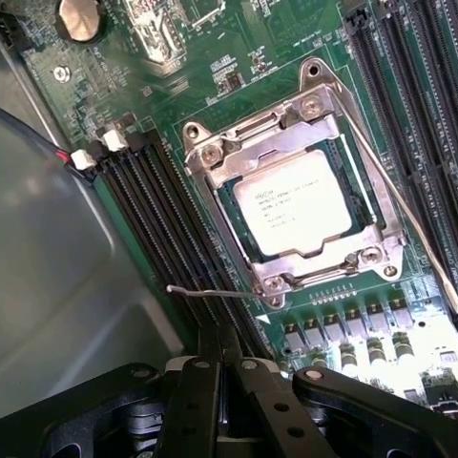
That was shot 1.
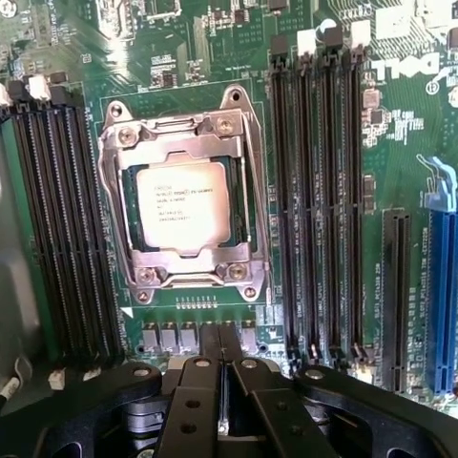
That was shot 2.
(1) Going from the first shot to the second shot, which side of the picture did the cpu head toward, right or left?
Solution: Left.
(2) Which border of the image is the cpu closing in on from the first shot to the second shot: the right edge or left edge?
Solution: Left edge.
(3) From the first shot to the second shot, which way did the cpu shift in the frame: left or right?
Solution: Left.
